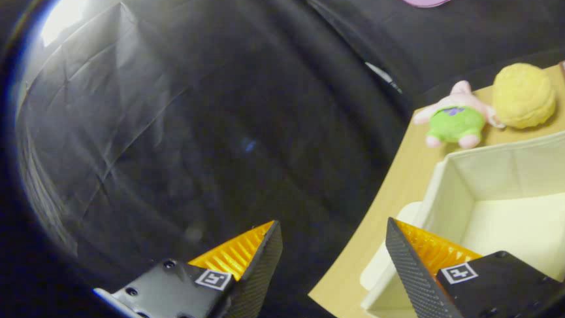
Operator: Which object lies further away from the lens, point (360, 265) or point (161, 60)?
Robot: Point (161, 60)
Operator: Does point (359, 146) or point (217, 88) sit farther from the camera?
Robot: Point (359, 146)
Operator: how far is it point (161, 60) to point (229, 167)
Robot: 41.4cm
Operator: Along the optical axis, what's the offset from point (413, 178) to point (229, 167)?
Robot: 10.9cm
Operator: Can you estimate how far point (176, 21) is from point (359, 146)?
Robot: 82.7cm
Operator: Camera distance of point (176, 21)?
Robot: 50.4cm
